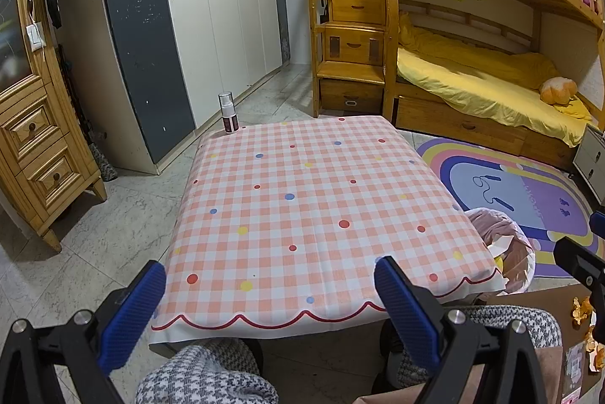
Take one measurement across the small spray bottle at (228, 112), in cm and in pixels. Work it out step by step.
Physical size ≈ 9.7 cm
Edge pixels: (224, 92), (232, 133)
Size in the image = sqrt((232 - 224)^2 + (133 - 92)^2) = 42 px
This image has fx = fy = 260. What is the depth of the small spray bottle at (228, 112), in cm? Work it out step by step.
Depth = focal length * physical size / size in the image = 260 * 9.7 / 42 = 60.0 cm
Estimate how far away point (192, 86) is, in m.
1.364
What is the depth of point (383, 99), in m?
1.403
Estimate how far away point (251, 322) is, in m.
0.260
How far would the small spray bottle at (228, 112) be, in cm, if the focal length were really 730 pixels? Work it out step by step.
Depth = focal length * physical size / size in the image = 730 * 9.7 / 42 = 168.6 cm
